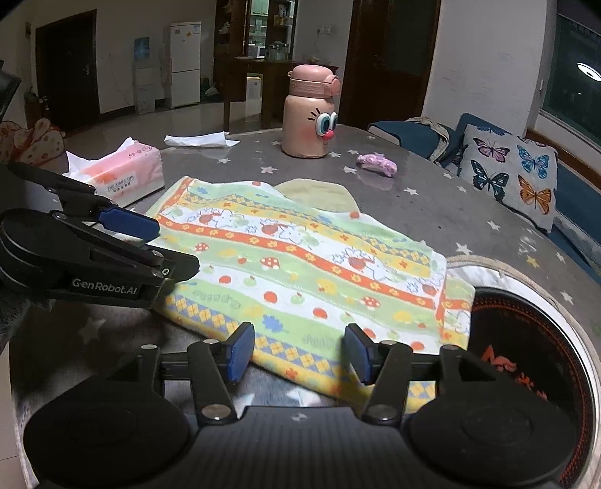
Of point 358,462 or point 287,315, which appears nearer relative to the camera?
point 358,462

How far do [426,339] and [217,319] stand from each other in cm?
13.8

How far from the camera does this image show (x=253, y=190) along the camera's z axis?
28.5 cm

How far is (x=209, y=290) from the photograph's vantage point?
0.184m

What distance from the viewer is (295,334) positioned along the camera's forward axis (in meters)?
0.168

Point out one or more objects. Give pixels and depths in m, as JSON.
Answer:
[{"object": "round dark hob", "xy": [527, 363], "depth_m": 0.178}]

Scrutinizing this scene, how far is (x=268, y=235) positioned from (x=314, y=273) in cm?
5.3

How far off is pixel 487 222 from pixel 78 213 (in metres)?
0.486

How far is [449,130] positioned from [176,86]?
4.024 metres

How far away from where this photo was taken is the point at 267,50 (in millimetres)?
2547

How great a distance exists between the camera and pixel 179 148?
0.464m

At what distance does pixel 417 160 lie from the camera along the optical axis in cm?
52.6

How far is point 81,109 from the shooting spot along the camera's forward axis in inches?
122.63

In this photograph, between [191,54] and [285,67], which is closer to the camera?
[285,67]

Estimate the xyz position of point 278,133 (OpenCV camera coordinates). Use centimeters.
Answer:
(-4.5, -23.3, 55.9)

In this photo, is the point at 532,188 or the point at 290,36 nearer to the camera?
the point at 532,188

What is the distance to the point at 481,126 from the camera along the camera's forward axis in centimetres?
136.6

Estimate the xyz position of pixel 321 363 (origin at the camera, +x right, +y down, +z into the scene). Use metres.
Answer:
(0.013, 0.070, 0.156)
